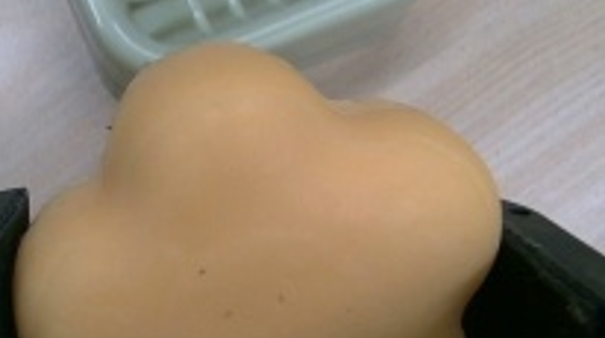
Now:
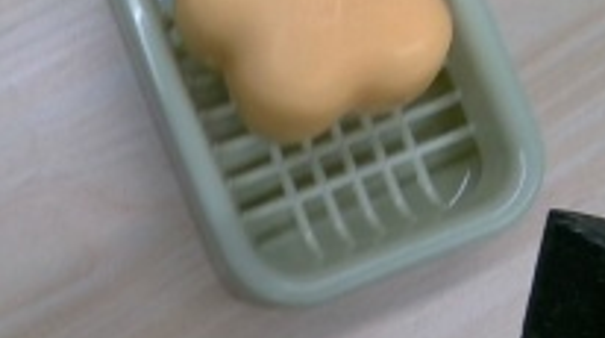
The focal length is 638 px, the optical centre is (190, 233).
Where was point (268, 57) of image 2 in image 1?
out of view
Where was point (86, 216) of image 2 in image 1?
out of view
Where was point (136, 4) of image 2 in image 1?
out of view
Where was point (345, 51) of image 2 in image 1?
out of view
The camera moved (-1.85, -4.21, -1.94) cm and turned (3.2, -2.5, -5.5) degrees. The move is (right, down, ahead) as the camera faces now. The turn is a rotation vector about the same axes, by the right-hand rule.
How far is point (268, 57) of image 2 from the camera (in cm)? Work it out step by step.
Same point in image 1: out of view, so can't triangulate
Depth ~ 14.7 cm
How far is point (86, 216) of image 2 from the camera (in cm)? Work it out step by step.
Same point in image 1: out of view, so can't triangulate
Depth ~ 18.6 cm
